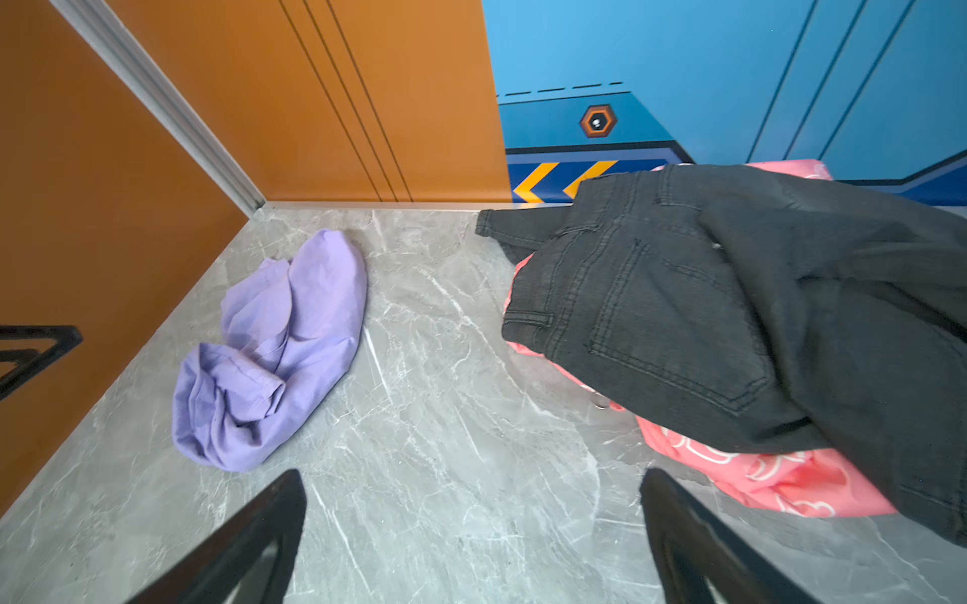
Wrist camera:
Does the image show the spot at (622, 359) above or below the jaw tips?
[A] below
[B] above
B
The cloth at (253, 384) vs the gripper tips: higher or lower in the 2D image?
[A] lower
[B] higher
B
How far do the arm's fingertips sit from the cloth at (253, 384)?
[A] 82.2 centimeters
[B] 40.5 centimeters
B
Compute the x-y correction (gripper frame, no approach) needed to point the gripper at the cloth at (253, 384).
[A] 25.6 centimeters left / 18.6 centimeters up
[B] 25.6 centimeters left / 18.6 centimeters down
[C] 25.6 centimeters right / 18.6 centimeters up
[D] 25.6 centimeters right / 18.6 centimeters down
B
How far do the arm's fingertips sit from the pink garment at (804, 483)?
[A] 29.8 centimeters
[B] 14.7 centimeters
A
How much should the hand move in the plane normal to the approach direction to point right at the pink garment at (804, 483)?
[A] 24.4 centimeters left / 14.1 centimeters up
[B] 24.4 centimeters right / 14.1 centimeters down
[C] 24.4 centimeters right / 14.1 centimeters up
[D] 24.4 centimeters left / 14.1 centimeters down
B
